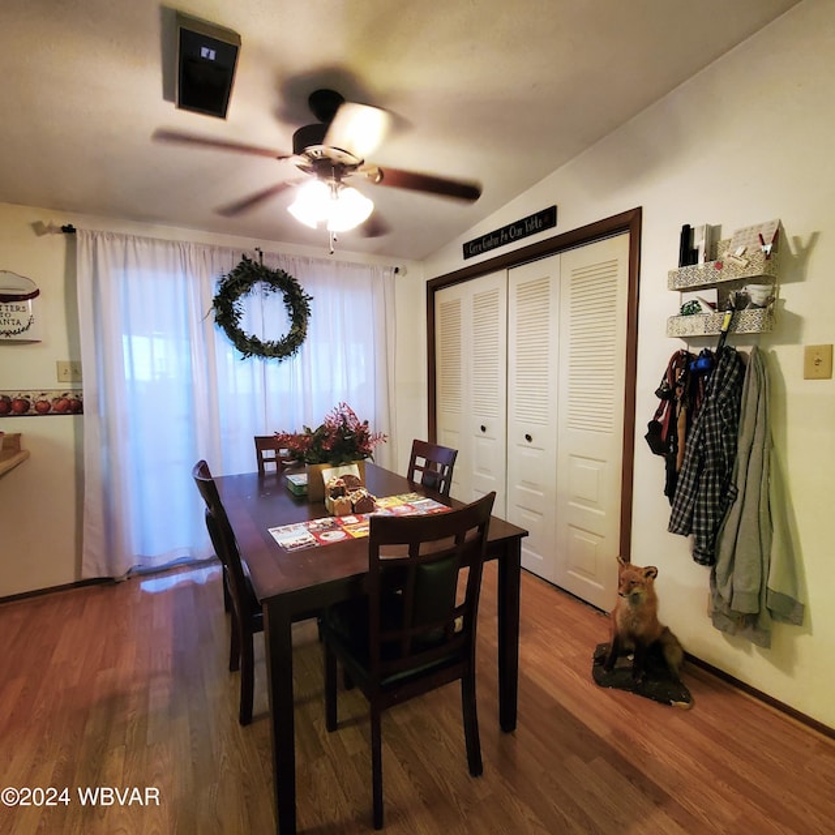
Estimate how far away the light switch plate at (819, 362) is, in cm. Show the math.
Edges: (818, 344), (818, 380)
Real size ≈ 12.7 cm
Size in pixels = 380 - 344 = 36 px
Focal length ≈ 440 px
Distance from the camera = focal length * real size / size in pixels = 440 * 12.7 / 36 = 155.2 cm
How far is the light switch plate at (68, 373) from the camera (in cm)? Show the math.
Edges: (56, 372), (81, 372)
Real size ≈ 15.4 cm
Size in pixels = 81 - 56 = 25 px
Distance from the camera = focal length * real size / size in pixels = 440 * 15.4 / 25 = 271.0 cm
